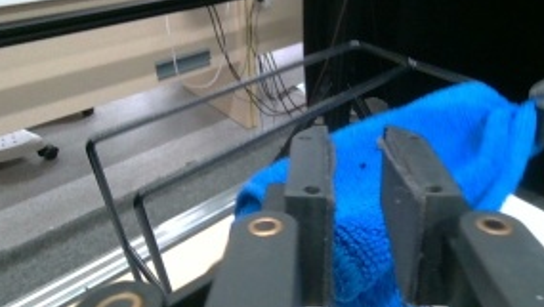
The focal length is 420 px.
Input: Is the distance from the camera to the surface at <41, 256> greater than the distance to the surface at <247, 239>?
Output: Yep
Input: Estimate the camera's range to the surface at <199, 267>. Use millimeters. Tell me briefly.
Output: About 486 millimeters.
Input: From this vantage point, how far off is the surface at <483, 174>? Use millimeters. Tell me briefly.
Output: I'd estimate 170 millimeters.
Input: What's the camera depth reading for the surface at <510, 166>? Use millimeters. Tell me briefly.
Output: Somewhere near 171 millimeters.
